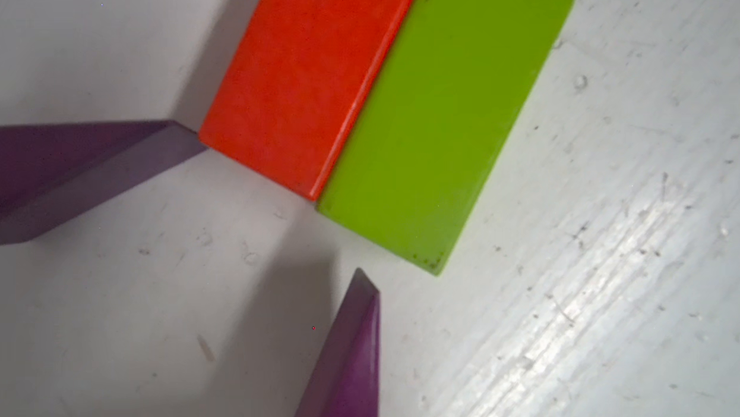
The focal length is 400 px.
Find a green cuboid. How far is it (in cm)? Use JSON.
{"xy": [448, 94], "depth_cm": 8.2}
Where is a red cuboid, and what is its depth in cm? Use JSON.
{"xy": [317, 38], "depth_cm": 8.4}
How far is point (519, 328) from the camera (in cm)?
11.1
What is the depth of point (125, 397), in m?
0.120
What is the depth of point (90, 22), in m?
0.117
